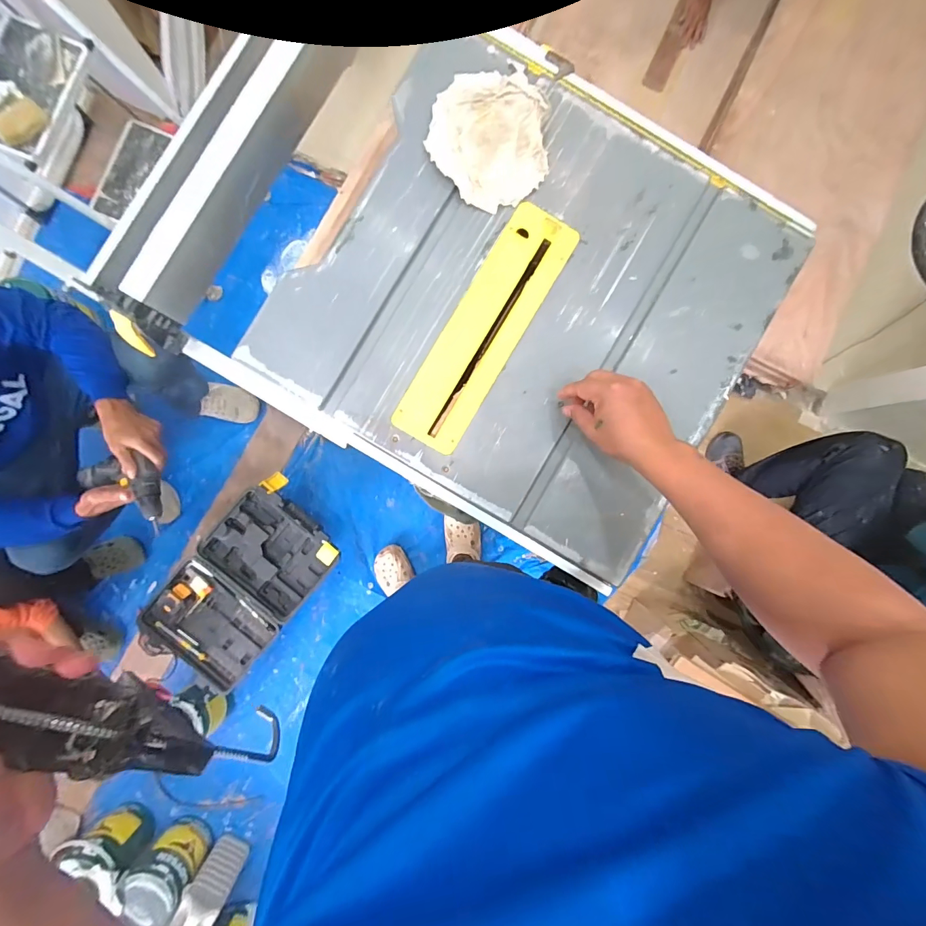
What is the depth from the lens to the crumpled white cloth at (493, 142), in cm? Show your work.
Opposite edges: (490, 72), (490, 214)
Real size parallel to the image plane ≈ 18.7 cm
Size in pixels = 214 - 72 = 142 px
Focal length ≈ 410 px
Depth = focal length * real size / size in pixels = 410 * 18.7 / 142 = 54.0 cm
